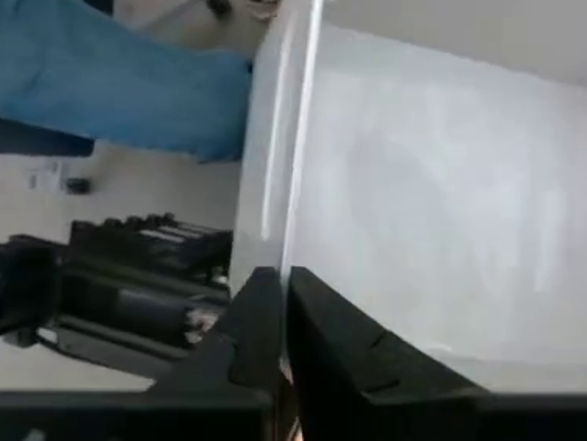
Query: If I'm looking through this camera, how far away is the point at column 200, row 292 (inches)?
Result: 16.2 in
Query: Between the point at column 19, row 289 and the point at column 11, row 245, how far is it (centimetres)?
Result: 3.9 cm
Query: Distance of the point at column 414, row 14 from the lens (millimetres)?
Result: 194 mm
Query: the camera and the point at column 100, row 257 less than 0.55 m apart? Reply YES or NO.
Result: YES
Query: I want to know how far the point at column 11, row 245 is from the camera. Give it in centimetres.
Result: 40.1 cm
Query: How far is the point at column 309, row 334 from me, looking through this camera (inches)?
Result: 3.2 in
